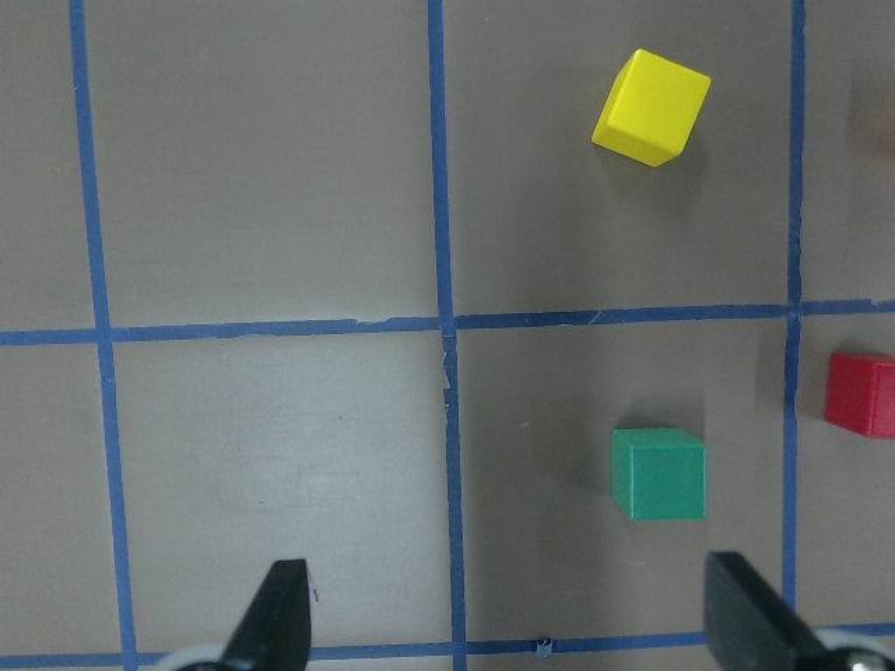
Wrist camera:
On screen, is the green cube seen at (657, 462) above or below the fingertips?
above
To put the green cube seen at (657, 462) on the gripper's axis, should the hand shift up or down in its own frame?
down
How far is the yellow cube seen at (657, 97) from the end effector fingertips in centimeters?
32.3 centimeters
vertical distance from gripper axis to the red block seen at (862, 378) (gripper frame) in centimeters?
0.3 centimeters up
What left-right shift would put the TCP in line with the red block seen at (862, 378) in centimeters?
25.5 centimeters right
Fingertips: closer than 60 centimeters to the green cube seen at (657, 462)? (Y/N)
Y
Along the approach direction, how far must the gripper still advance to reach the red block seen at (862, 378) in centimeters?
26.1 centimeters
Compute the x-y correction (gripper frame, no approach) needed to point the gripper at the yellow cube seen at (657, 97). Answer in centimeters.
11.1 centimeters right / 17.7 centimeters up
